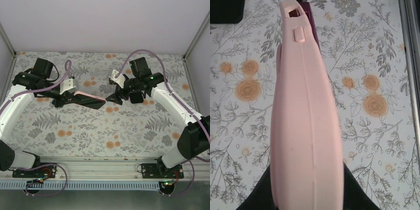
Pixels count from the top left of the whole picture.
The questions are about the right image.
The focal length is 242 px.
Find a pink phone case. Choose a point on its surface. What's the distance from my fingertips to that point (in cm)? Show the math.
Where the fingertips would meet: pixel (307, 163), depth ~ 9.5 cm
Pink phone case: pixel (305, 110), depth ~ 6.7 cm
Forward = object depth - fingertip depth = 6.7 - 9.5 = -2.8 cm
Right of the fingertips ~ -0.1 cm
Down from the fingertips ~ -2.5 cm
Distance = sqrt(forward**2 + right**2 + down**2) = sqrt((-2.8)**2 + (-0.1)**2 + (-2.5)**2) = 3.8 cm
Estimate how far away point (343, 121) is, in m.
0.368
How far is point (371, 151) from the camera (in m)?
0.349
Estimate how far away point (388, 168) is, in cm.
33.9
